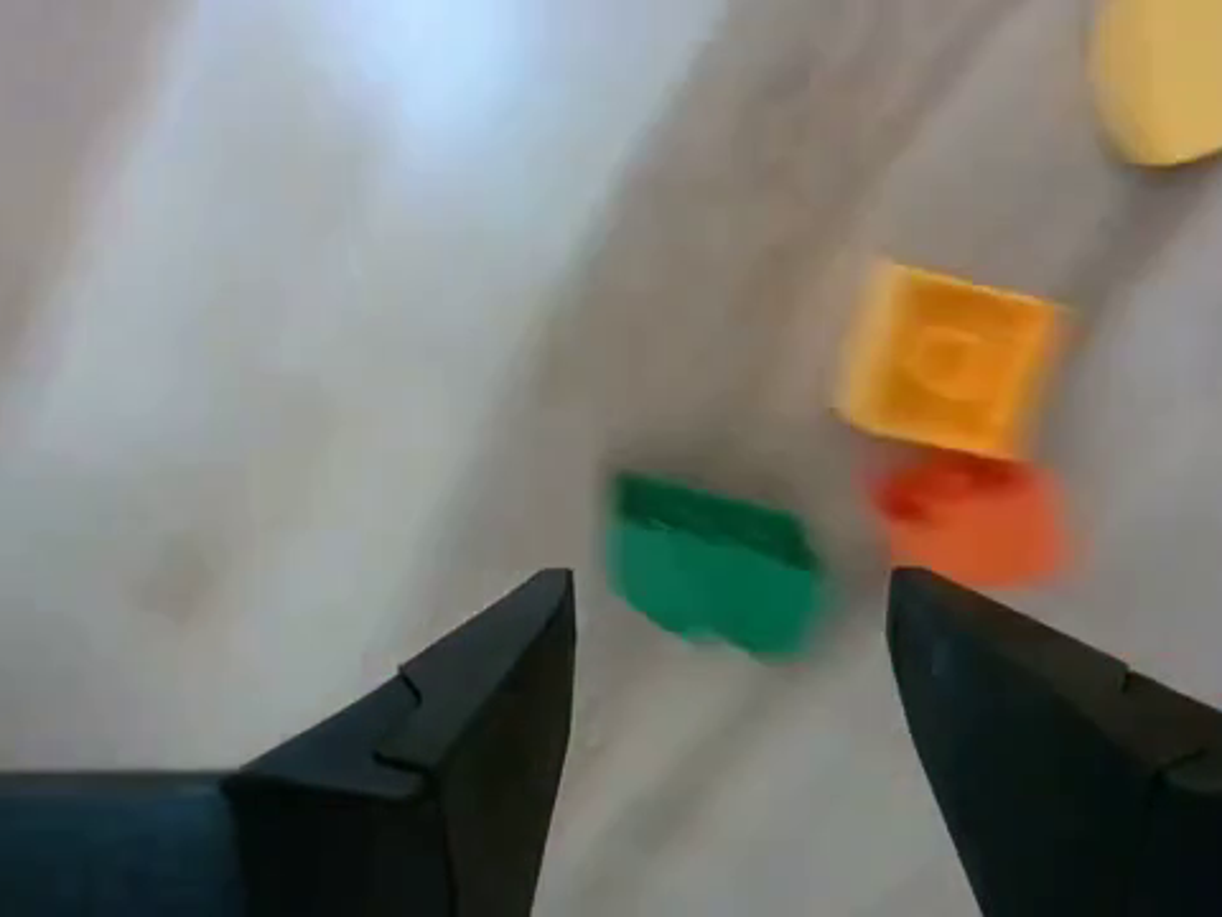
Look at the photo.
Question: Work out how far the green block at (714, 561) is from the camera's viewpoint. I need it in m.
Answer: ~0.173m

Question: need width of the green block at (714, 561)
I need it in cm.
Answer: ~3.3cm

